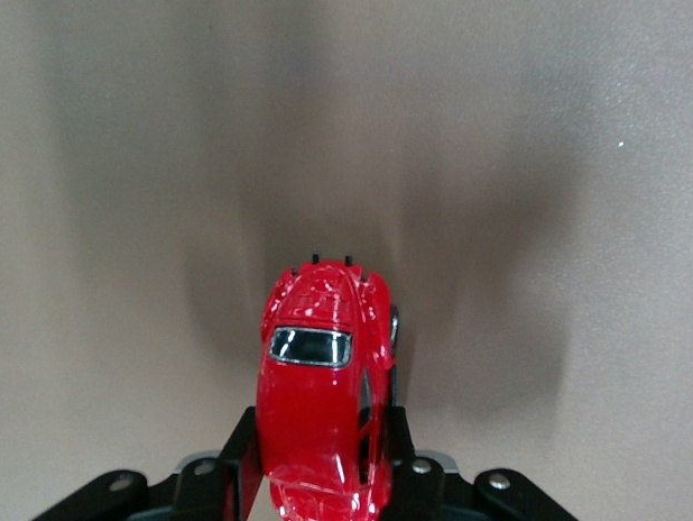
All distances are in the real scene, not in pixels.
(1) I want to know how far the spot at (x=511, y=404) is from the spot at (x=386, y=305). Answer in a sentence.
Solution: The spot at (x=386, y=305) lies at a distance from the spot at (x=511, y=404) of about 6 cm.
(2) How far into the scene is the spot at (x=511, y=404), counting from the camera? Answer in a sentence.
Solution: The range from the camera to the spot at (x=511, y=404) is 16 cm.
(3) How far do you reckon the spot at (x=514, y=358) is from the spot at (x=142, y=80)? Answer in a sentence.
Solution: The distance of the spot at (x=514, y=358) from the spot at (x=142, y=80) is about 18 cm.
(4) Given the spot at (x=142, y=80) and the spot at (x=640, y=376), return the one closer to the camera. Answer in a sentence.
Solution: Of the spot at (x=142, y=80) and the spot at (x=640, y=376), the shallower in depth is the spot at (x=640, y=376).
